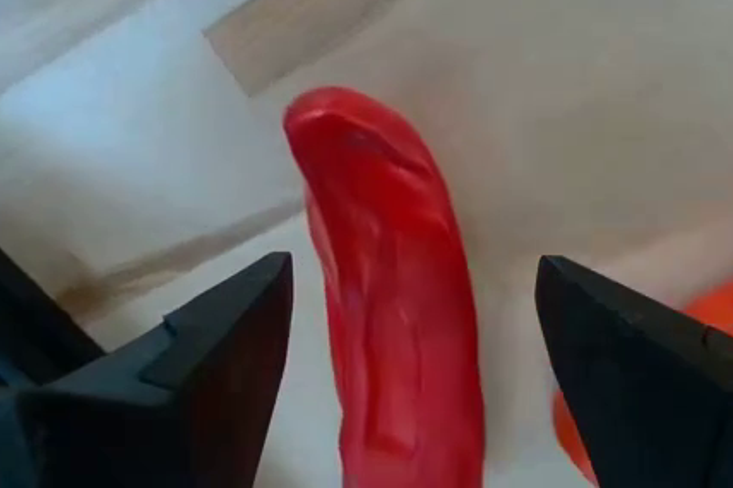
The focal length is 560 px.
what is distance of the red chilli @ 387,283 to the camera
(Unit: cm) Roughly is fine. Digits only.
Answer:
11
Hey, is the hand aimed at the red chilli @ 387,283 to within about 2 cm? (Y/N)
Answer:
Y
